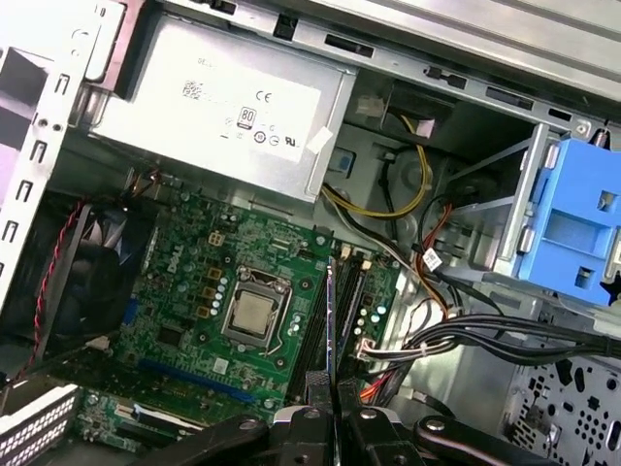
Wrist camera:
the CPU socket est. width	1.9 in
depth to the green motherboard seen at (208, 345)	13.9 in
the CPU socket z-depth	13.7 in
